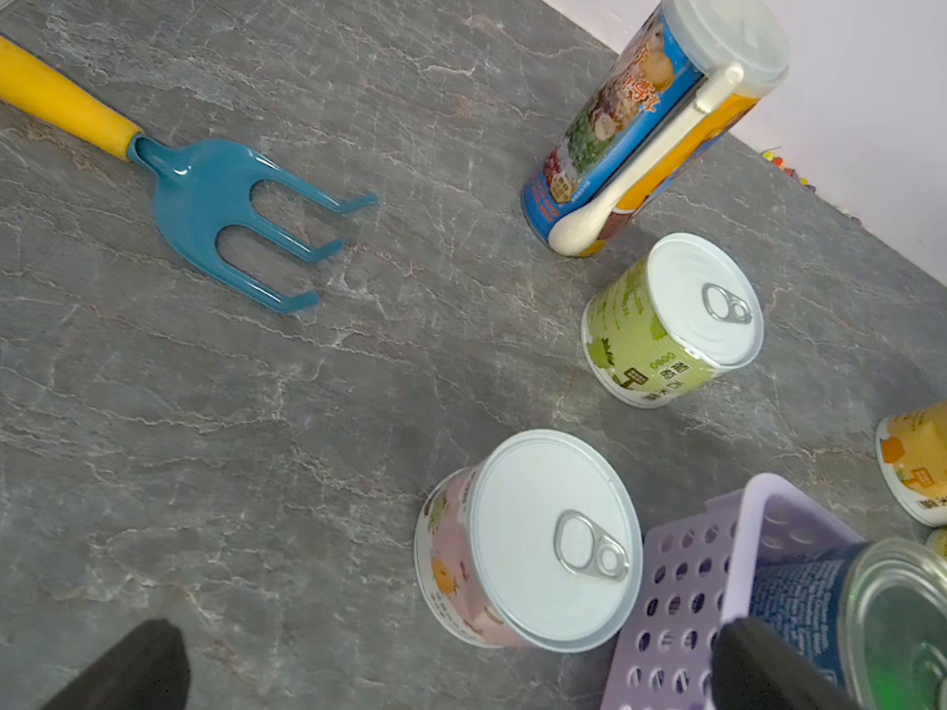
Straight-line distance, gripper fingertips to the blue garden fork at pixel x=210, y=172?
25.0 centimetres
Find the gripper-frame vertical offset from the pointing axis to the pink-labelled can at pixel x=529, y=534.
down: 7.1 centimetres
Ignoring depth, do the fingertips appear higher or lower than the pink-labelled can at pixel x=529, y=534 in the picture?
lower
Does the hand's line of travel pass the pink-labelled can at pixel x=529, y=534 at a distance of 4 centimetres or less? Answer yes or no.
no
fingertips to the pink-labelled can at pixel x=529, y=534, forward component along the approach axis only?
9.3 centimetres
